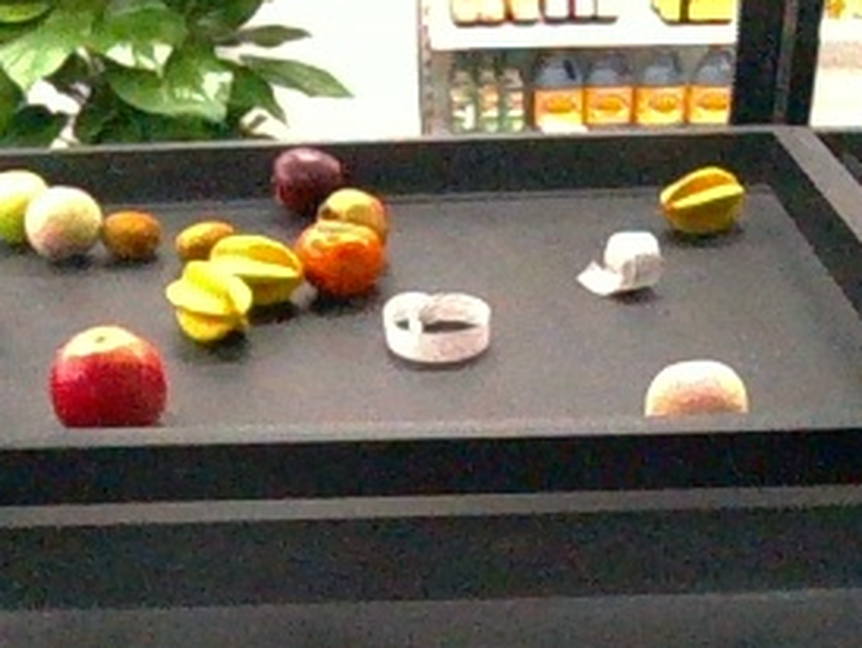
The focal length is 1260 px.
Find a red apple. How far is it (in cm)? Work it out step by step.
Pixel: (111, 382)
Edges: (51, 375), (165, 375)
Size in the image = 165 − 51 = 114 px
Actual size ≈ 9.0 cm
Distance = focal length × actual size / size in the image = 1260 × 9.0 / 114 = 99.5 cm
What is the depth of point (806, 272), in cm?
129.8
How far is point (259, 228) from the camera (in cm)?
143.8
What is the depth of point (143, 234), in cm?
136.2
